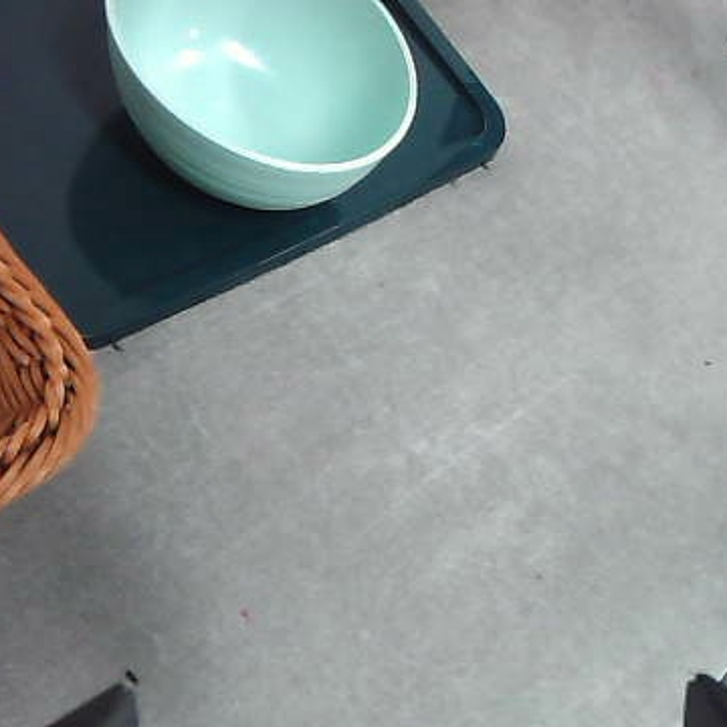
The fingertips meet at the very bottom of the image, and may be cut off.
Q: Measured only along the gripper's pointing direction, how far away from the fingertips is the dark tray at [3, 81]?
A: 28.7 cm
Q: Should you shift left or right to be lined up with the dark tray?
A: left
Q: Quick one: in the hand's frame, is the dark tray up or down from the tool line, and how far?
A: up: 9.3 cm
